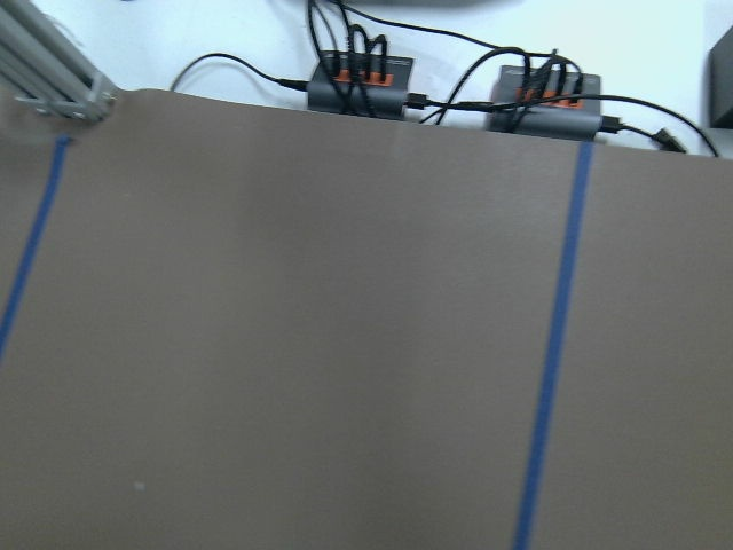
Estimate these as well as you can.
Please report the distance between the lens and the surface at (258, 393). I need it in inches. Roughly is fine. Number only. 15
Please compute the straight-line distance between the surface at (96, 400) and the surface at (316, 73). I need it in inches. Roughly is fine. Number only. 12
Please determine whether the surface at (316, 73) is closer to the camera than the surface at (211, 312). True or false? False.
The surface at (383, 244) — depth? I need it in inches. Roughly is fine. Number only. 15
the depth at the surface at (96, 400)? I need it in inches. Roughly is fine. Number only. 15
Depth of the surface at (367, 489) from the viewer? I need it in inches. Roughly is fine. Number only. 14
How far off is the surface at (367, 489) from the surface at (258, 393)? I need it in inches. Roughly is fine. Number only. 4
